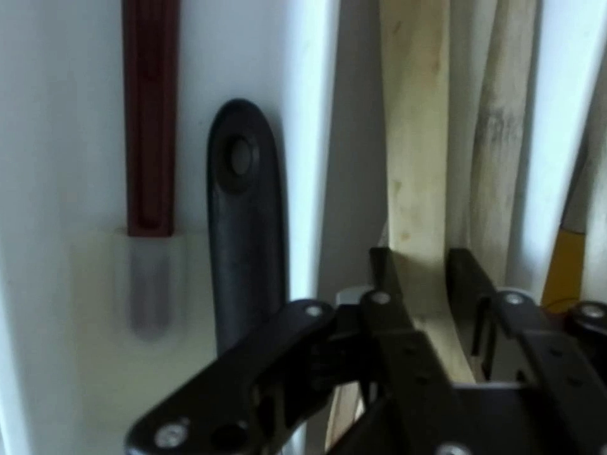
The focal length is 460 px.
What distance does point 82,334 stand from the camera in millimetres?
186

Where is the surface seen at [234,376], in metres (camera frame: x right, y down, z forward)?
(-0.014, 0.030, 0.096)

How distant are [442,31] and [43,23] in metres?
0.126

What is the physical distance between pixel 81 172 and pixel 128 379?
0.284 feet

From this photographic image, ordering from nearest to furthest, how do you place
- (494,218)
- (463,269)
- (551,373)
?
(551,373)
(463,269)
(494,218)

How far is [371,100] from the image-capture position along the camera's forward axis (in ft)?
0.580

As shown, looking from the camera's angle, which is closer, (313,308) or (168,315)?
(313,308)

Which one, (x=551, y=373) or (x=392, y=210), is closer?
(x=551, y=373)

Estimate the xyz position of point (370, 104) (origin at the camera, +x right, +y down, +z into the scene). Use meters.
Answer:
(0.026, -0.047, 0.177)

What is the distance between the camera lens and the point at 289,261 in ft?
0.561

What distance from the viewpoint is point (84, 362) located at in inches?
7.46

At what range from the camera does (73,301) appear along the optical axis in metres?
0.181

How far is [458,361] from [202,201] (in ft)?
0.366

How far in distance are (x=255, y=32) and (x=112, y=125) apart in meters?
0.060

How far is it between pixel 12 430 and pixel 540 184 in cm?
20.0

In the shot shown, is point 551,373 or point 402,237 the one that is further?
point 402,237

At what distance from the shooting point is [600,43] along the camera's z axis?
0.146 m

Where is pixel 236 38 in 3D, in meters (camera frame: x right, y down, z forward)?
(-0.023, -0.067, 0.165)

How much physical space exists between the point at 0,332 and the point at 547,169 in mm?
188

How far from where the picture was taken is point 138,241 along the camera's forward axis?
0.177 metres

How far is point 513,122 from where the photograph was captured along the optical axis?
0.165 meters

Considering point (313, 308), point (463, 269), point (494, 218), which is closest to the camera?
point (313, 308)

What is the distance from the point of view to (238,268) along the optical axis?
16.9 centimetres
